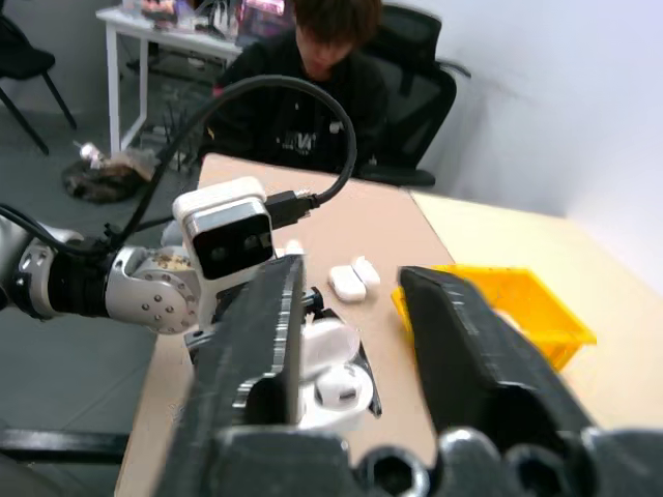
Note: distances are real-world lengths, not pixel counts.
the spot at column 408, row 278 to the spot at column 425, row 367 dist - 0.8 inches
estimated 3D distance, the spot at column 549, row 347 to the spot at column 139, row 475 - 14.7 inches
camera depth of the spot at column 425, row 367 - 3.2 inches
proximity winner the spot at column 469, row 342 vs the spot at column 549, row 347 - the spot at column 469, row 342
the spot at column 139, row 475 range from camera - 10.7 inches
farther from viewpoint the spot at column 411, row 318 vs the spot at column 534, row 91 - the spot at column 534, row 91
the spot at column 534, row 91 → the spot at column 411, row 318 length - 47.3 inches
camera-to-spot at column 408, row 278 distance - 3.7 inches
